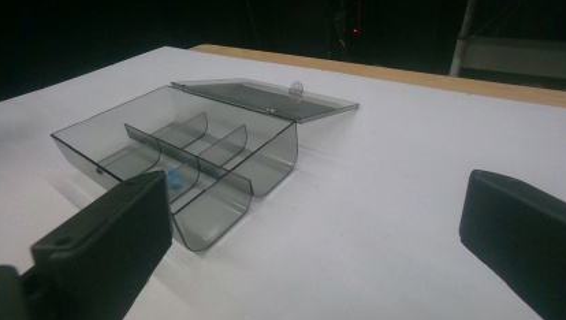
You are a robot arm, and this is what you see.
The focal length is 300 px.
> Please compute the straight-line distance between the box at (178, 156) and the spot at pixel (479, 14).
The distance is about 183.2 centimeters.
> I need to know which is nearer the camera, the box at (178, 156) or the spot at pixel (198, 200).
The spot at pixel (198, 200) is in front.
> Could you estimate how far the spot at pixel (442, 40) is from the camera?
165.2 centimeters from the camera.
